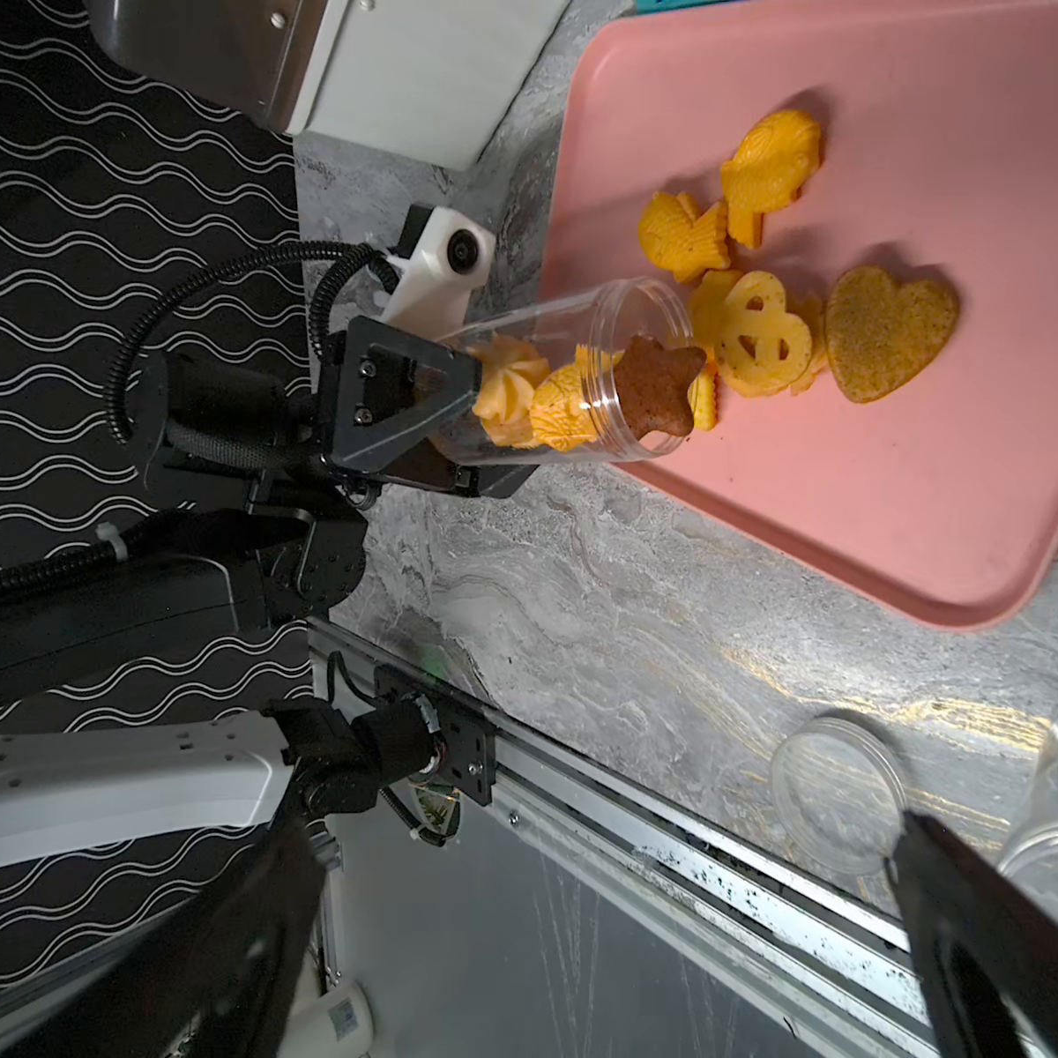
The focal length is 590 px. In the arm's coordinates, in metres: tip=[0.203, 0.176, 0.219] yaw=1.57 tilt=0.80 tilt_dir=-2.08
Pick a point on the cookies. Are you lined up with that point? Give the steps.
Cookies: pixel (525, 405)
Where the gripper would land if lowered vertically: (947, 608)
Offset right in the picture ≈ -0.138 m
Offset up in the picture ≈ 0.078 m
Picture right, in the arm's axes = (cos(yaw), sin(yaw)) = (cos(1.57), sin(1.57)) = (0.001, 1.000)
Picture up, in the arm's axes = (-sin(yaw), cos(yaw)) = (-1.000, 0.001)
Move = offset right × picture right + offset up × picture up = -0.138 × (0.001, 1.000) + 0.078 × (-1.000, 0.001) = (-0.078, -0.138) m
Target = tip + move = (0.203, 0.176) + (-0.078, -0.138) = (0.125, 0.038) m
Length of the move = √((-0.078)² + (-0.138)²) = 0.159 m
Lined up (within 0.02 m)? 0.159 ≥ 0.02, so no
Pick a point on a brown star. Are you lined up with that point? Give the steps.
Brown star: pixel (655, 391)
Where the gripper would land if lowered vertically: (947, 608)
Offset right in the picture ≈ -0.086 m
Offset up in the picture ≈ 0.082 m
Picture right, in the arm's axes = (cos(yaw), sin(yaw)) = (cos(1.57), sin(1.57)) = (0.001, 1.000)
Picture up, in the arm's axes = (-sin(yaw), cos(yaw)) = (-1.000, 0.001)
Move = offset right × picture right + offset up × picture up = -0.086 × (0.001, 1.000) + 0.082 × (-1.000, 0.001) = (-0.082, -0.086) m
Target = tip + move = (0.203, 0.176) + (-0.082, -0.086) = (0.121, 0.090) m
Length of the move = √((-0.082)² + (-0.086)²) = 0.119 m
Lined up (within 0.02 m)? 0.119 ≥ 0.02, so no
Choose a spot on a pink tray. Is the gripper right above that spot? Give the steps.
Pink tray: pixel (981, 411)
Where the gripper would land if lowered vertically: (947, 608)
Offset right in the picture ≈ 0.008 m
Offset up in the picture ≈ 0.076 m
Picture right, in the arm's axes = (cos(yaw), sin(yaw)) = (cos(1.57), sin(1.57)) = (0.001, 1.000)
Picture up, in the arm's axes = (-sin(yaw), cos(yaw)) = (-1.000, 0.001)
Move = offset right × picture right + offset up × picture up = 0.008 × (0.001, 1.000) + 0.076 × (-1.000, 0.001) = (-0.076, 0.008) m
Target = tip + move = (0.203, 0.176) + (-0.076, 0.008) = (0.127, 0.184) m
Length of the move = √((-0.076)² + 0.008²) = 0.076 m
Lined up (within 0.02 m)? 0.076 ≥ 0.02, so no
